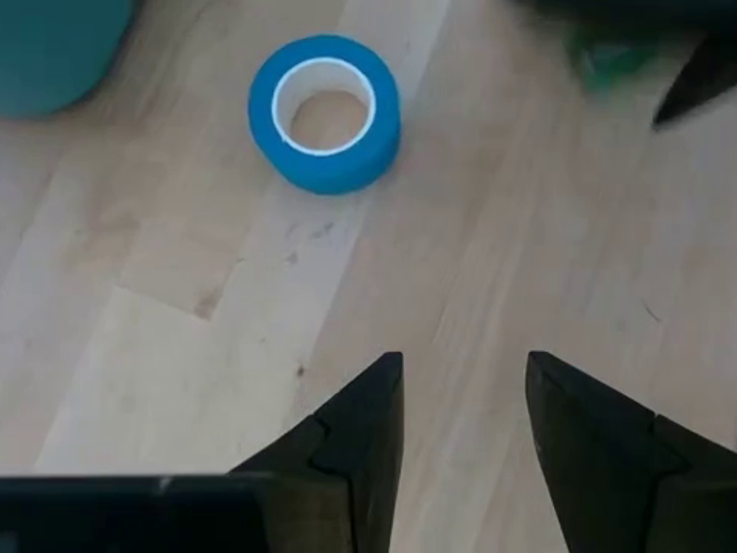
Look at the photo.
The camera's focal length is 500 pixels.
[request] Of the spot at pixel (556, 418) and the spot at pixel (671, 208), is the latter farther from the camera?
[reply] Yes
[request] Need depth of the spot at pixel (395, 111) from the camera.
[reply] Roughly 20.4 cm
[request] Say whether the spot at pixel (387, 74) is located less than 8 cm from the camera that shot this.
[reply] No
